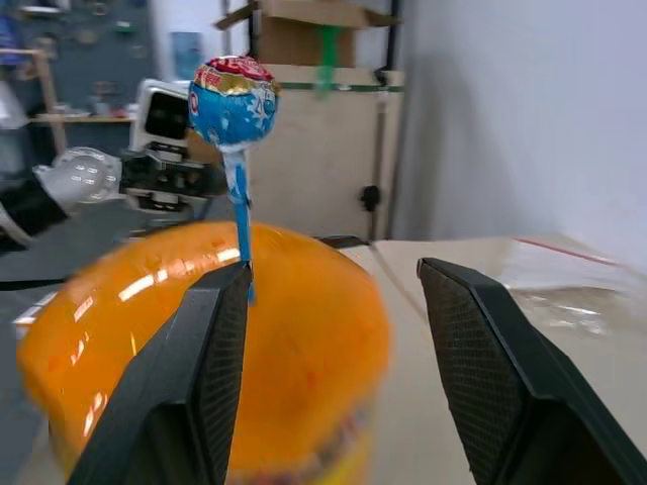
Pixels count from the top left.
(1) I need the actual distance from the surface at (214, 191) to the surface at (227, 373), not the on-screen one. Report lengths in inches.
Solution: 12.2 inches.
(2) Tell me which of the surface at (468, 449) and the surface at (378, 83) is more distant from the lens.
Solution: The surface at (378, 83).
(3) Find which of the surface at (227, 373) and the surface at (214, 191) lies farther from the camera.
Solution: The surface at (214, 191).
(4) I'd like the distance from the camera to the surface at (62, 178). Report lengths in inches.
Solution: 15.0 inches.
